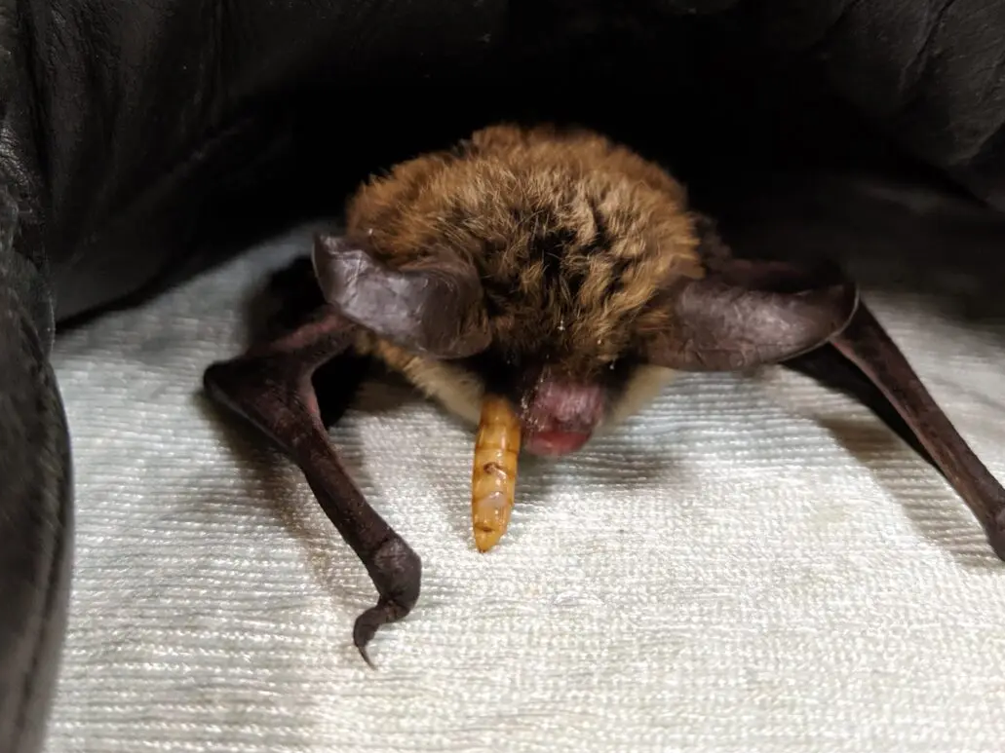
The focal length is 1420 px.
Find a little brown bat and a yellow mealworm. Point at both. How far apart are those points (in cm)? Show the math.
Little brown bat: pixel (564, 324), depth: about 12.8 cm
Yellow mealworm: pixel (493, 470), depth: about 11.8 cm
Difference in the image plane: about 1.3 cm
Depth difference = 12.8 - 11.8 = 1.0 cm
Distance = sqrt(difference in the image plane^2 + depth difference^2) = sqrt(1.3^2 + 1.0^2) = 1.6 cm
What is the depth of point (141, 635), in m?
0.110
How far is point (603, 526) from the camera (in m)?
0.121
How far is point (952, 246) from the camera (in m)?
0.161
